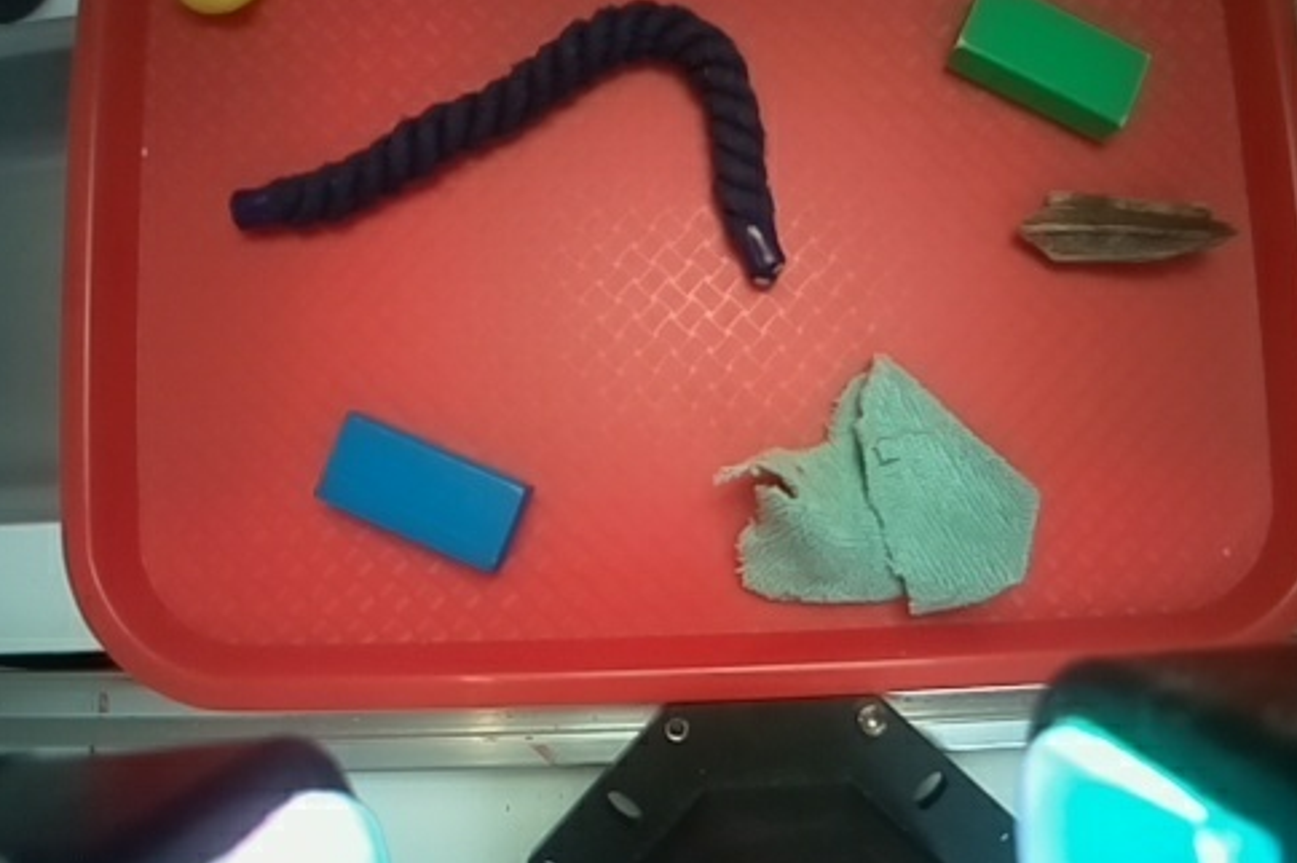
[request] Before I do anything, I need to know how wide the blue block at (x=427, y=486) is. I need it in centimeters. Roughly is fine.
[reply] 3 centimeters.
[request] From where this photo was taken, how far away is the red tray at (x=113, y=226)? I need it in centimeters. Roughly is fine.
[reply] 28 centimeters.
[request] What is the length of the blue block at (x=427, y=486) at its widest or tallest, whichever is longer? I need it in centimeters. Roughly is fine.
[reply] 6 centimeters.
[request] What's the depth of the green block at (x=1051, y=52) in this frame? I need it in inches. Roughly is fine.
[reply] 11 inches.
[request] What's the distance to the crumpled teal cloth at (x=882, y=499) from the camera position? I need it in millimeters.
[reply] 276 millimeters.
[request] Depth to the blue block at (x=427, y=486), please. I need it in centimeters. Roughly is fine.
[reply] 27 centimeters.
